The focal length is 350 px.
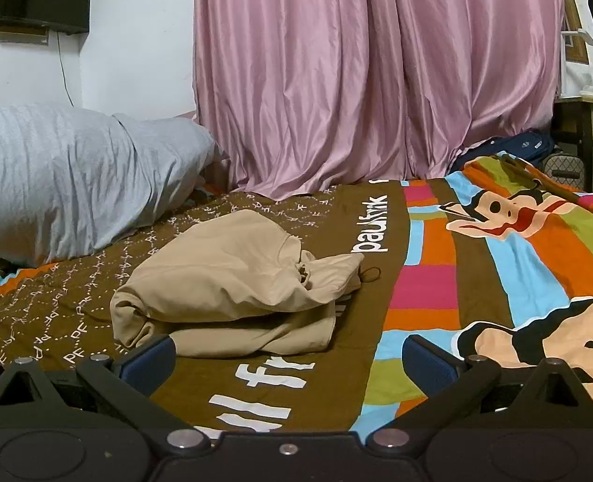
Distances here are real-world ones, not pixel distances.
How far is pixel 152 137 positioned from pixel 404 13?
106.5 centimetres

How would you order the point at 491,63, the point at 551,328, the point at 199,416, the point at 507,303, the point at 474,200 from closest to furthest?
the point at 199,416, the point at 551,328, the point at 507,303, the point at 474,200, the point at 491,63

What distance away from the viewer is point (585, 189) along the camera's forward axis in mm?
902

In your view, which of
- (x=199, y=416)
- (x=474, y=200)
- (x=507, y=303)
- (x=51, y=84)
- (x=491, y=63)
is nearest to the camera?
(x=199, y=416)

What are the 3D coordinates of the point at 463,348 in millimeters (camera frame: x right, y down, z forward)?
(158, 99, 294)

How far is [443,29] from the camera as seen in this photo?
114.1cm

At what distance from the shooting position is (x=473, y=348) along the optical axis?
11.45 inches

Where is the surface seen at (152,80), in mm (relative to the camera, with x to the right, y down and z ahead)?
(-711, -806, 1525)

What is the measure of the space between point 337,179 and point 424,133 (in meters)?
0.430

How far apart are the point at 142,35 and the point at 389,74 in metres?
1.253

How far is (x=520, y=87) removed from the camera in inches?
45.98

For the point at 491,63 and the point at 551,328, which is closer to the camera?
the point at 551,328

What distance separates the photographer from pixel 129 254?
763 mm

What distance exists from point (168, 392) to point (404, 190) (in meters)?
0.886

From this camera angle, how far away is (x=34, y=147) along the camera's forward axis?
0.727 metres

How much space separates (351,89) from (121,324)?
113.4cm

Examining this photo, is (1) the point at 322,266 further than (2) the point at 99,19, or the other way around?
(2) the point at 99,19

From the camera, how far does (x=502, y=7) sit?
40.97 inches

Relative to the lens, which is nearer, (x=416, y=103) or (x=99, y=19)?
(x=416, y=103)

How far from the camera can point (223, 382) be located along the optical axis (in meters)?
0.298

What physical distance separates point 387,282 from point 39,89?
6.141 ft

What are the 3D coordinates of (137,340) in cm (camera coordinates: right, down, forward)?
(-17.9, 11.2, 35.7)

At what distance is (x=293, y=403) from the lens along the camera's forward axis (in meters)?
0.264
